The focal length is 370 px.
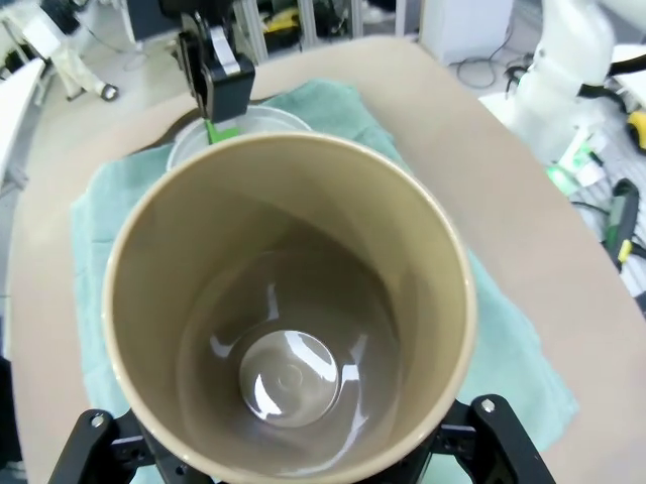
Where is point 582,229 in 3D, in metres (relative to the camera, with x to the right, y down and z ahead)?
(0.263, -0.020, 0.292)

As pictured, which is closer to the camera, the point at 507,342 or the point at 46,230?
the point at 507,342

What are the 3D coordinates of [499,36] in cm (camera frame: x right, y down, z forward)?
(107.2, -124.2, 169.4)

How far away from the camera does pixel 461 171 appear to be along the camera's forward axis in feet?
1.102

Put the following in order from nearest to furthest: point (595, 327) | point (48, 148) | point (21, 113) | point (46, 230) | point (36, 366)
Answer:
point (595, 327) → point (36, 366) → point (46, 230) → point (21, 113) → point (48, 148)

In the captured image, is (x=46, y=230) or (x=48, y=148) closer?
(x=46, y=230)

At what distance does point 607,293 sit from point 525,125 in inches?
13.16

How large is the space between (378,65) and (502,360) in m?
0.383

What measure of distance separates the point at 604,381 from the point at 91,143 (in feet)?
2.071

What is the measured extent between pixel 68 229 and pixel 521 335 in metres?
0.452

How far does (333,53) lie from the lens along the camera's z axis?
45.6 cm

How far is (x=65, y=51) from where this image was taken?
1701 mm

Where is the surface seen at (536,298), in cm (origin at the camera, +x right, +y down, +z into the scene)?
(18.5, 4.1, 26.7)

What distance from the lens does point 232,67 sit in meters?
0.202

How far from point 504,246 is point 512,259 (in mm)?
14

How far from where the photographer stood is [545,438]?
20.0 centimetres

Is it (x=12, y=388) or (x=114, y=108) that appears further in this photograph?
(x=114, y=108)

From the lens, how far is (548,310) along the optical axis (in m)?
0.261

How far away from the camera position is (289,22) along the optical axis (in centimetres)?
173.2

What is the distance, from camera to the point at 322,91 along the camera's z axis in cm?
37.3

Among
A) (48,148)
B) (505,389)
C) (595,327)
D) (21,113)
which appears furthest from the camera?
(48,148)

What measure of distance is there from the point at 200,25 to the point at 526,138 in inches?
19.89

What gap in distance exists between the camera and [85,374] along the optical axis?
0.266 meters
